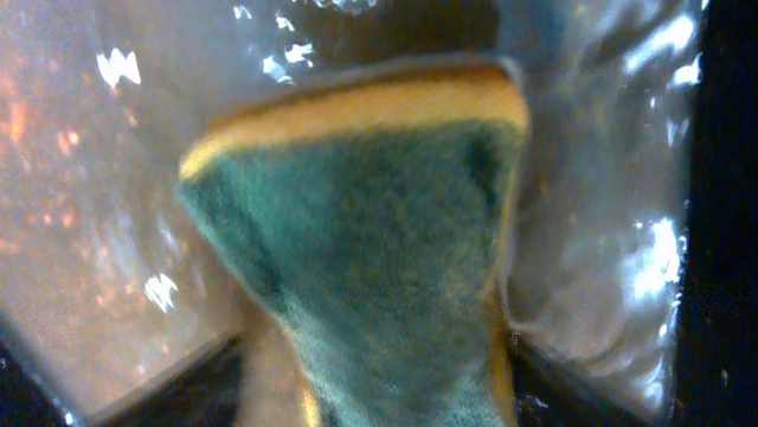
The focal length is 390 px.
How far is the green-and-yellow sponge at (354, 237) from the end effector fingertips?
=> 1.3 in.
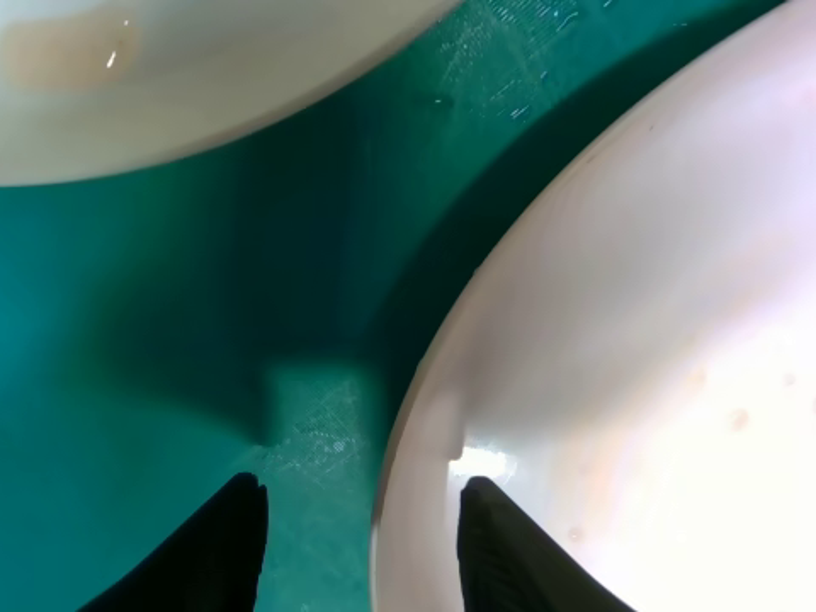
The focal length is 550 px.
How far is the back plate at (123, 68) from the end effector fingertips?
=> 3.1 in.
